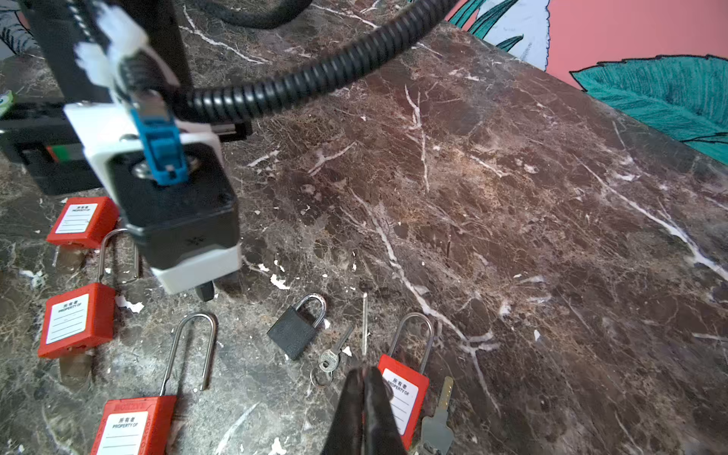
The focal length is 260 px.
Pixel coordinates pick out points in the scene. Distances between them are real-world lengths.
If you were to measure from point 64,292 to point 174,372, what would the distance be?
0.136 metres

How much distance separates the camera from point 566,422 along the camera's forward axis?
0.196m

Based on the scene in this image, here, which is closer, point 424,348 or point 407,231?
point 424,348

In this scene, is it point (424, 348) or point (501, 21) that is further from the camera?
point (501, 21)

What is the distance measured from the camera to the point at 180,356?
21.4 centimetres

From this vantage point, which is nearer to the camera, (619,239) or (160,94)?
(160,94)

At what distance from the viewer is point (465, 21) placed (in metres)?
0.452

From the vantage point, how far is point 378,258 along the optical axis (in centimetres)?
25.2

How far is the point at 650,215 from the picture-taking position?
274mm

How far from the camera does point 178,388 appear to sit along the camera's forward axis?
204 millimetres

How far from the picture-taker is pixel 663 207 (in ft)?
0.912

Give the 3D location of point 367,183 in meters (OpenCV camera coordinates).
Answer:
(0.007, -0.053, 0.290)

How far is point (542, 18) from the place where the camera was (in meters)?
0.378

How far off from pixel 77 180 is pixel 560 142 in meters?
0.436

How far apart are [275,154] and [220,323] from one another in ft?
0.605

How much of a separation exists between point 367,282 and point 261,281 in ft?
0.330

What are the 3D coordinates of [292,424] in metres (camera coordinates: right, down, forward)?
(-0.052, 0.135, 0.194)
